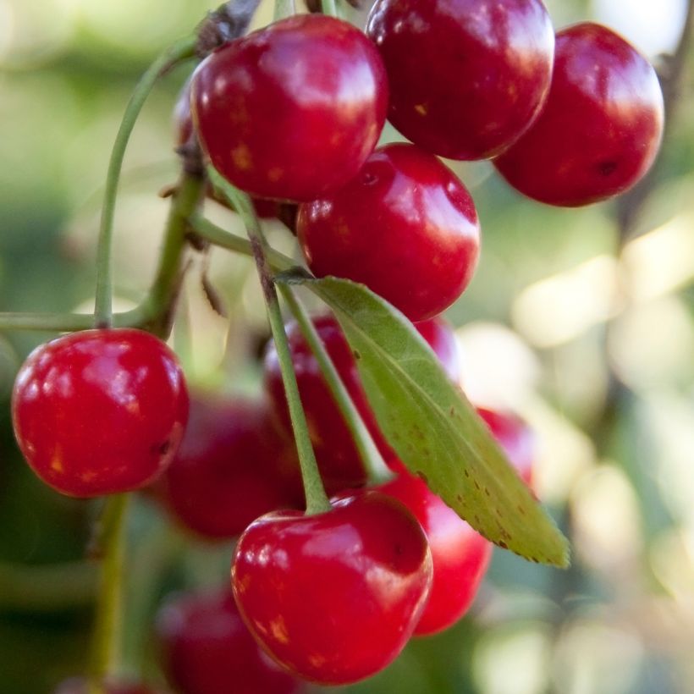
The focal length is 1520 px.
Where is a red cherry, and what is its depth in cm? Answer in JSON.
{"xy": [333, 586], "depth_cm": 15.4}
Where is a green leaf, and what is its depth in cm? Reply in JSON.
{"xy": [437, 423], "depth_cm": 15.3}
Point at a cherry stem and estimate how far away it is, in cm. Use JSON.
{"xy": [281, 345], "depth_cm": 15.5}
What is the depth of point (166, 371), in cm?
16.6
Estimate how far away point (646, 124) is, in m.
0.17
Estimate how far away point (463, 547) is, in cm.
18.0
